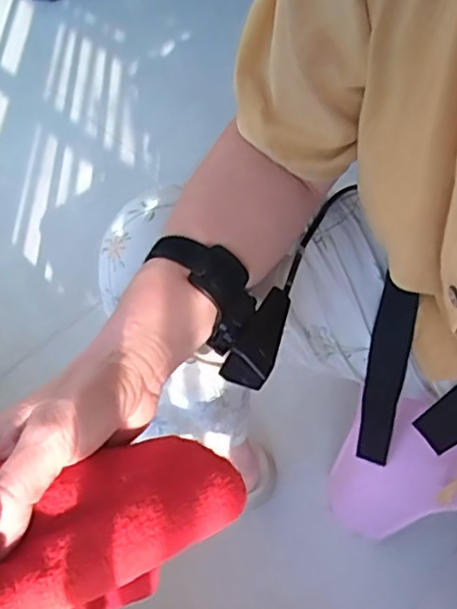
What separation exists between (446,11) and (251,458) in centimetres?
59.7

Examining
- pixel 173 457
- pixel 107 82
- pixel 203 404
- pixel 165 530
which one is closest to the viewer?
pixel 165 530

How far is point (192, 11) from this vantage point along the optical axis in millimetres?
1460

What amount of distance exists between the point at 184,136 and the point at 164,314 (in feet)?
3.937

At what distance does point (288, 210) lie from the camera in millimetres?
427

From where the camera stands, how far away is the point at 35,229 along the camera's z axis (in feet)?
3.455

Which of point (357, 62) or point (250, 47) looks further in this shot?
point (250, 47)

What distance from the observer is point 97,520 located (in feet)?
0.936

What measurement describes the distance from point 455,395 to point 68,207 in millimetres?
854

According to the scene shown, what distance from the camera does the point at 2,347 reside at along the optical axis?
2202 mm

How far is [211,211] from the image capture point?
38.8 cm

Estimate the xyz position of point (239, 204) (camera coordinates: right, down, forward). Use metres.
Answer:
(0.007, -0.069, 0.395)

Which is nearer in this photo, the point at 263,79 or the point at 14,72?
the point at 263,79

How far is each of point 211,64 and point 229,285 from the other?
125.3 cm

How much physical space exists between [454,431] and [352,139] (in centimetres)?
24.1

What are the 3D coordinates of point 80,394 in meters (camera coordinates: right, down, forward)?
(-0.073, 0.043, 0.296)

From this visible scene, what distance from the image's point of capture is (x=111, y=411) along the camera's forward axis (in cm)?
30.5

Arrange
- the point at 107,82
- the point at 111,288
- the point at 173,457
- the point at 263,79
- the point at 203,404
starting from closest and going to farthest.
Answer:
the point at 173,457, the point at 263,79, the point at 111,288, the point at 203,404, the point at 107,82

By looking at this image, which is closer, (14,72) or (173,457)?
(173,457)

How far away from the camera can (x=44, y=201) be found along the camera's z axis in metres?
1.078

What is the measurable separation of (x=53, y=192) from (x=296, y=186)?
770 millimetres

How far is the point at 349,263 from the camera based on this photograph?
0.488 meters

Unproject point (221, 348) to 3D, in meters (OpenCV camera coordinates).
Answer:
(-0.005, 0.028, 0.405)
